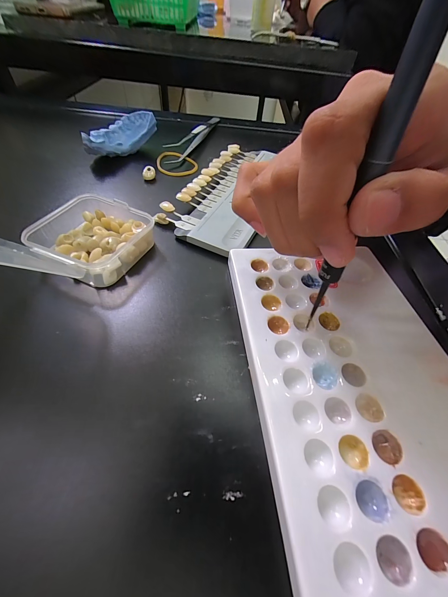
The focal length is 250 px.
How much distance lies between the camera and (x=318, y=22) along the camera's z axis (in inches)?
20.64

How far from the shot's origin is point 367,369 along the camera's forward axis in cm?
11.0

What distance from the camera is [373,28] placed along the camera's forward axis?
1.538 feet

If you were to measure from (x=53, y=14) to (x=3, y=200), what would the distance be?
0.904 ft

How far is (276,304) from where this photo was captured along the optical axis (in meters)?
0.131

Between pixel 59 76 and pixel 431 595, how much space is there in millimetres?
587

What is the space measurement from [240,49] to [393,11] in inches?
14.01

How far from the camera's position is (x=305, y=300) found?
13.3cm

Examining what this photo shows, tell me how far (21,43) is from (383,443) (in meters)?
0.552

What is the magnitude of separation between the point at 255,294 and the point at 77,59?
445 mm

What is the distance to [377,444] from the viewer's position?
0.093 meters

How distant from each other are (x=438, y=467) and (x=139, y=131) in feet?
1.018

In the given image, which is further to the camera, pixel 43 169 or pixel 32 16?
pixel 43 169

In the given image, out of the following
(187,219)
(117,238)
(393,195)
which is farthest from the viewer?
(187,219)

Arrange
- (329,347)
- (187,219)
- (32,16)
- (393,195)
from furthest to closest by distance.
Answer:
1. (32,16)
2. (187,219)
3. (329,347)
4. (393,195)

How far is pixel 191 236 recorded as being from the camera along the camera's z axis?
0.166 metres

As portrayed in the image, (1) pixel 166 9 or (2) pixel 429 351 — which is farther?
(1) pixel 166 9

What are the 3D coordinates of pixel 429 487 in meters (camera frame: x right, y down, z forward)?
(0.069, 0.064, 0.084)

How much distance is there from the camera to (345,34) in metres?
0.487

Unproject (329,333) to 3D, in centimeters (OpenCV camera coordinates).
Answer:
(5.1, 1.7, 12.1)

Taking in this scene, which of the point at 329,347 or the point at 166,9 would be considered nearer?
the point at 329,347

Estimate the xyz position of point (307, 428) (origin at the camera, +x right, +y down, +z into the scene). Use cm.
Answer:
(3.1, 4.9, 9.4)

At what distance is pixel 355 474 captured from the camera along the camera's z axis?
0.085 meters
